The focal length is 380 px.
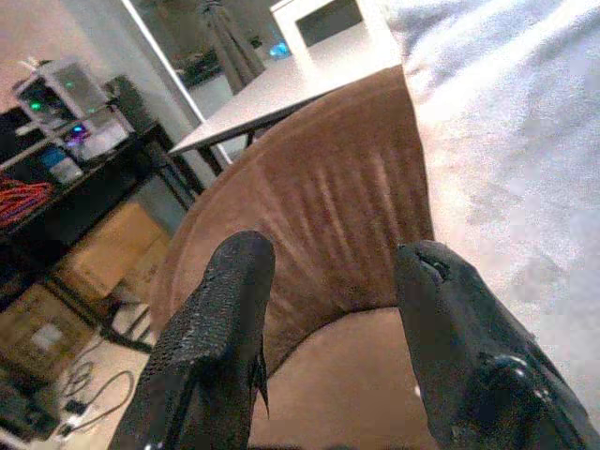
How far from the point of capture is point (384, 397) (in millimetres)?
534

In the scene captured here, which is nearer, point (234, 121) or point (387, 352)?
point (387, 352)

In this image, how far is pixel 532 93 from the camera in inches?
7.83

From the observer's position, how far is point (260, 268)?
84 mm

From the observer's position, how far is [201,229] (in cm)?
66.8

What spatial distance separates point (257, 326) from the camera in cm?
7.5

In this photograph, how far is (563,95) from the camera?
0.640ft

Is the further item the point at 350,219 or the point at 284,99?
the point at 284,99

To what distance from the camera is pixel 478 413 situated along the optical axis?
6.3 cm

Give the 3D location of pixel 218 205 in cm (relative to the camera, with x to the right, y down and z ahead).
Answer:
(-15.1, -3.4, 67.9)

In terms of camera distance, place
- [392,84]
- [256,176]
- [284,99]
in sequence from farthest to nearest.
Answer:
[284,99], [256,176], [392,84]

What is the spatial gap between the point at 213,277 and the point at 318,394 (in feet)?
1.895

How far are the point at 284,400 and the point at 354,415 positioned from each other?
134 millimetres

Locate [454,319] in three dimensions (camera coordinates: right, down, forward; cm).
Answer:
(2.7, 1.7, 6.8)

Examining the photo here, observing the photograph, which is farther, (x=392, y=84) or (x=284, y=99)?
(x=284, y=99)

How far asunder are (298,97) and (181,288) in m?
0.451

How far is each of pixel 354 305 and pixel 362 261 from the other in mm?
102

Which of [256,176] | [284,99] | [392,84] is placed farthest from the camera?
[284,99]

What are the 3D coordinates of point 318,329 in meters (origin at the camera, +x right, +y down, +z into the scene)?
(0.026, 0.196, 0.720)

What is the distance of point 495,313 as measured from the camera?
6.6cm

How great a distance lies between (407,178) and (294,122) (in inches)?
9.12

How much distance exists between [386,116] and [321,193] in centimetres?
16.0

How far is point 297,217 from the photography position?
660mm
